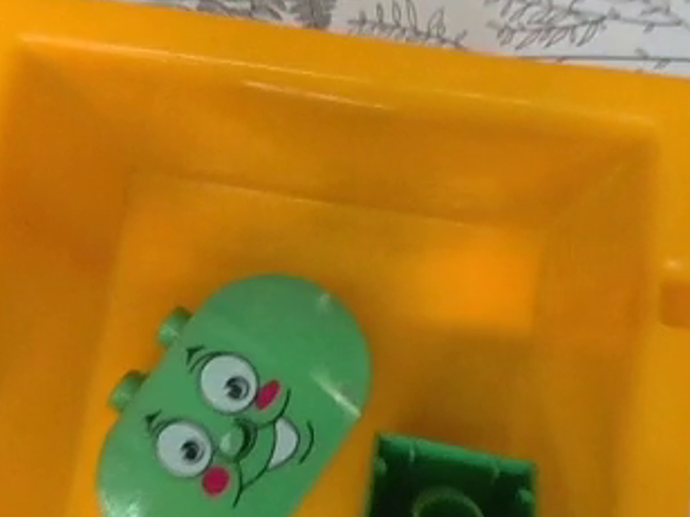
> Between point (408,408) and point (666,480), which is nearer the lens? Use a full sentence.
When point (666,480) and point (408,408) are compared by distance to the camera, the closer is point (666,480).
> Is it point (276,86) or point (231,162) that's closer to the camera? Use a full sentence.
Looking at point (276,86) and point (231,162), the camera sits closer to point (276,86).
> Not the pixel distance, the real one: how far is point (460,321) from point (666,480)? Tell me briefly.
Straight-line distance, point (460,321) to point (666,480): 3.2 inches.
> If I'm looking through this camera, how far away is point (460,321)? Use a full sentence.
The distance between the lens and point (460,321) is 8.0 inches.
> Checking: how far is point (202,249) from my camera right now? Use a full sentence.
Looking through the camera, point (202,249) is about 8.1 inches away.
> depth from camera for point (72,395)
Use a full sentence.
From the viewpoint of this photo, point (72,395) is 7.4 inches away.
> Estimate how far point (202,249) lies from point (408,408) in the physical scene. Use a full sentence.
The straight-line distance between point (408,408) and point (202,249) is 2.4 inches.
